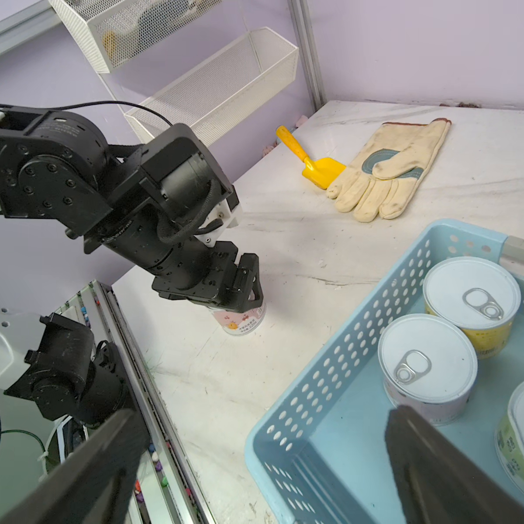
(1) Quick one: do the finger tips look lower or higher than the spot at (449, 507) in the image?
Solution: Higher.
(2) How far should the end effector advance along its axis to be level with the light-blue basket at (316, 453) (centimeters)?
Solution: Around 11.7 centimeters.
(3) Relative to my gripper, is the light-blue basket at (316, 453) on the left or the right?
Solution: Right.
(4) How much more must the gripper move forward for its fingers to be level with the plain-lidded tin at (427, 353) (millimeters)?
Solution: Around 132 millimeters.
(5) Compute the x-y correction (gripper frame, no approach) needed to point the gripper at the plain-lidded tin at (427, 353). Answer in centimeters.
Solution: Right: 14.4 centimeters, down: 9.7 centimeters.
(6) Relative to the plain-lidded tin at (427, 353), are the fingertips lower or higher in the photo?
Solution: Lower.
